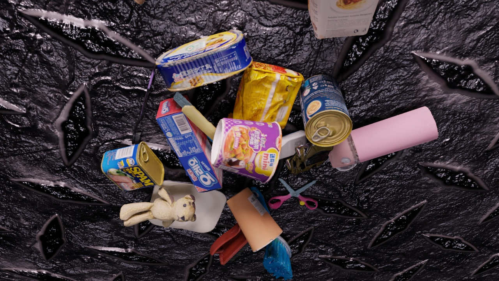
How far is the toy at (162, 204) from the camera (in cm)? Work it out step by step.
Edges: (121, 208), (195, 210)
Physical size across the line of sight ≈ 15.8 cm
Size in the image = √((195 − 121)² + (210 − 208)²) = 74 px
Focal length ≈ 360 px
Depth = focal length × physical size / size in the image = 360 × 15.8 / 74 = 76.9 cm
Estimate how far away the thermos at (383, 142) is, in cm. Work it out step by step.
Edges: (329, 158), (434, 120)
Physical size across the line of sight ≈ 21.8 cm
Size in the image = √((434 − 329)² + (158 − 120)²) = 112 px
Depth = focal length × physical size / size in the image = 360 × 21.8 / 112 = 70.1 cm
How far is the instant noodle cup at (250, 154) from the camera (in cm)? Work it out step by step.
Edges: (211, 150), (280, 150)
Physical size across the line of sight ≈ 11.8 cm
Size in the image = 280 − 211 = 69 px
Depth = focal length × physical size / size in the image = 360 × 11.8 / 69 = 61.6 cm
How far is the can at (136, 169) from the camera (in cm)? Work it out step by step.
Edges: (100, 166), (163, 166)
Physical size across the line of sight ≈ 12.6 cm
Size in the image = 163 − 100 = 63 px
Depth = focal length × physical size / size in the image = 360 × 12.6 / 63 = 72.0 cm
